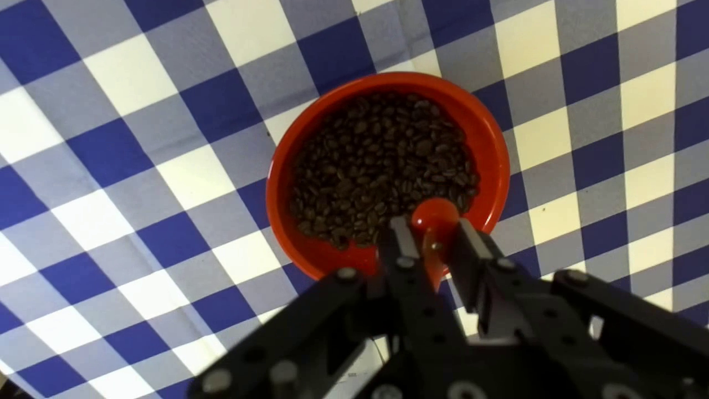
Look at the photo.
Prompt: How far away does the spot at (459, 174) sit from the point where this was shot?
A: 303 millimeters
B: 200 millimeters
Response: A

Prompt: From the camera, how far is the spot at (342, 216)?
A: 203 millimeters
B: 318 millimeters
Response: B

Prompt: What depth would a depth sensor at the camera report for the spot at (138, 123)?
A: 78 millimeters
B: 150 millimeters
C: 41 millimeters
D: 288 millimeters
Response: D

